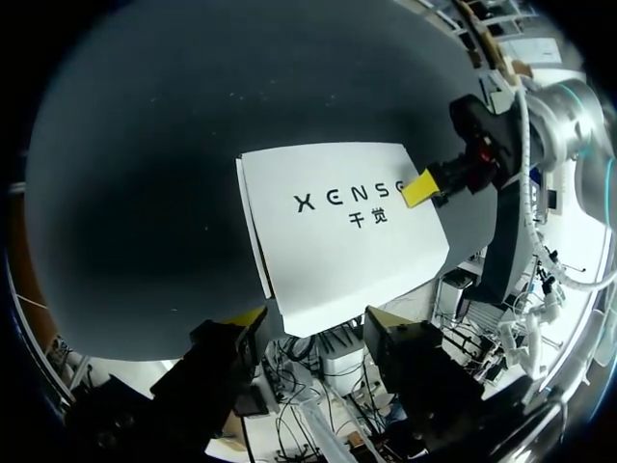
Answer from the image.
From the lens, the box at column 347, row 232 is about 16.0 cm away.
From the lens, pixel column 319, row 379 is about 103.3 cm away.
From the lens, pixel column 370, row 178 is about 18.3 cm away.
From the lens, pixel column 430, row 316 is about 167.6 cm away.
